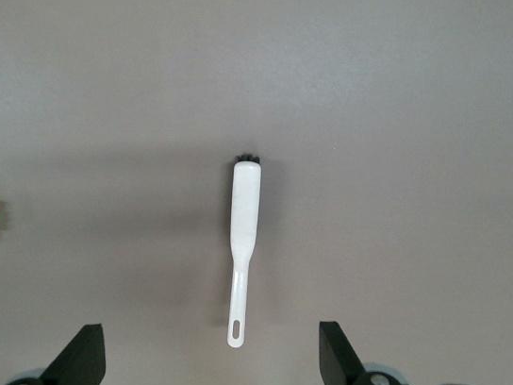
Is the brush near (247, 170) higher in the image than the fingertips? yes
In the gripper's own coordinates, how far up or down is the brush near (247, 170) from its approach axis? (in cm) up by 5.4 cm
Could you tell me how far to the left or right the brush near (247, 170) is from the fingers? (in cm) right by 3.0 cm
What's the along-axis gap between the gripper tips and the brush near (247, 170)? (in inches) roughly 14.2 in
